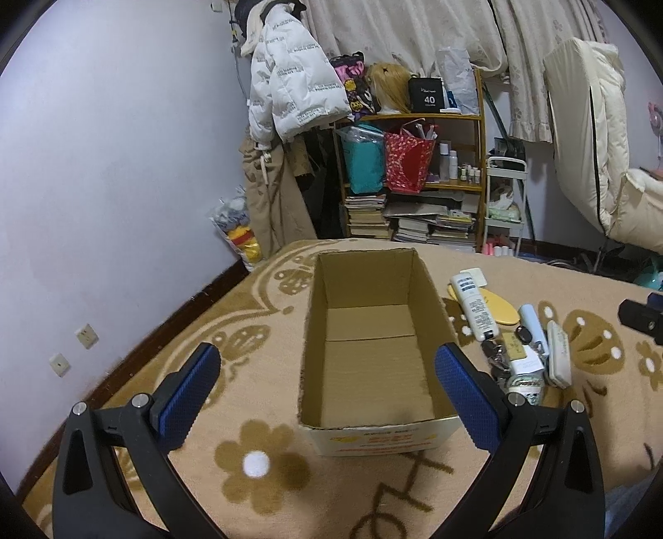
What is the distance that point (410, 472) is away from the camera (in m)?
0.198

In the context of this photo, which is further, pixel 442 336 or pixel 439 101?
pixel 439 101

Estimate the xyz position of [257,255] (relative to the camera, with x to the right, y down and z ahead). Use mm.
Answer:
(-363, -77, 1280)

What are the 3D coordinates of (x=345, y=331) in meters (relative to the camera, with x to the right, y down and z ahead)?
(0.026, 0.091, 0.375)

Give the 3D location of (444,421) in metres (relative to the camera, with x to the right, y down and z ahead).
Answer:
(0.087, 0.112, 0.153)

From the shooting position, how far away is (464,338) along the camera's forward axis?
13.28 inches

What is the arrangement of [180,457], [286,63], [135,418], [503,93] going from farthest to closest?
[503,93] > [286,63] > [180,457] > [135,418]

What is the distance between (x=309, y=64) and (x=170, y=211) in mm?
874

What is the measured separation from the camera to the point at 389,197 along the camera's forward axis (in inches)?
47.49

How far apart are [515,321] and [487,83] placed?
121.9 cm

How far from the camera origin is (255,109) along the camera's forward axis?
882mm

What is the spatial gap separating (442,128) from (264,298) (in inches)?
45.26

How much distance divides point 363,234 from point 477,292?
3.080 ft

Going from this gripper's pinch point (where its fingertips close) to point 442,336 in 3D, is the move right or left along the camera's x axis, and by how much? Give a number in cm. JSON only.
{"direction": "right", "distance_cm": 12.1}

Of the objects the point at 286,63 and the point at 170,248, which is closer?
the point at 286,63

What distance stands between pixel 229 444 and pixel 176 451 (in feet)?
0.276

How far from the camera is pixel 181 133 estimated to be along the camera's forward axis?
96.5cm

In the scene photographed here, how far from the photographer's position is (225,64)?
3.415 ft

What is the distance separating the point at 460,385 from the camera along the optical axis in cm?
7.9

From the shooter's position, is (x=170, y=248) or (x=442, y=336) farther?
(x=170, y=248)

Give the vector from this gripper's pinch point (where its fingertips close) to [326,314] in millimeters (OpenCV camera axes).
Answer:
(-2, 33, 264)

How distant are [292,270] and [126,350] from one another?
3.096ft

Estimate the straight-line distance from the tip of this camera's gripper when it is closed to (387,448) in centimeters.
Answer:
16.1

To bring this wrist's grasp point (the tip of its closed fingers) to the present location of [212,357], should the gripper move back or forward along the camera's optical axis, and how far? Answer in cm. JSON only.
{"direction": "back", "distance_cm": 3.6}

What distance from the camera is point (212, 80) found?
1.011m

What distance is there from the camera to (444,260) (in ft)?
1.704

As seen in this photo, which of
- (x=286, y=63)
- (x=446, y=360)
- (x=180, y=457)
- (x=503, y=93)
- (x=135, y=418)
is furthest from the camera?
(x=503, y=93)
